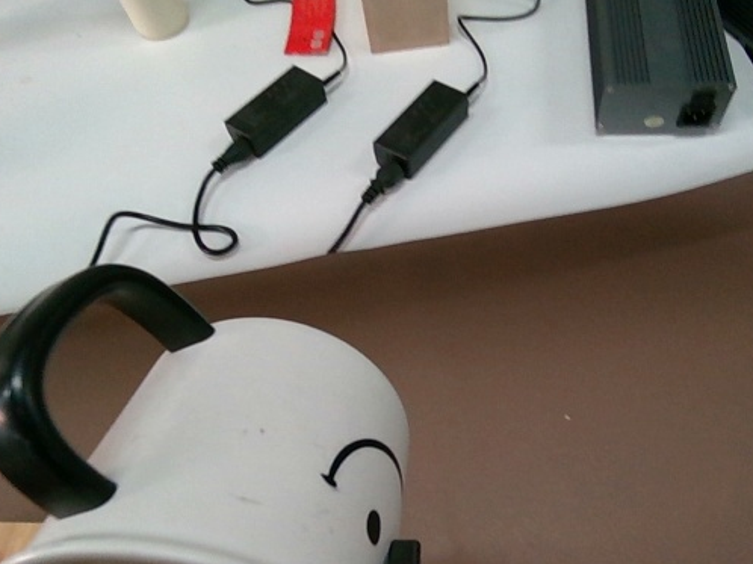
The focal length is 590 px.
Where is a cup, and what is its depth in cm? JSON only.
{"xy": [239, 492], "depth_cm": 12.0}
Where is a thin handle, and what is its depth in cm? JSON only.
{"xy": [24, 445], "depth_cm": 10.2}
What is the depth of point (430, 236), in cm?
55.7
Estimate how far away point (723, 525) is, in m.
0.410
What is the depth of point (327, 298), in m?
0.524
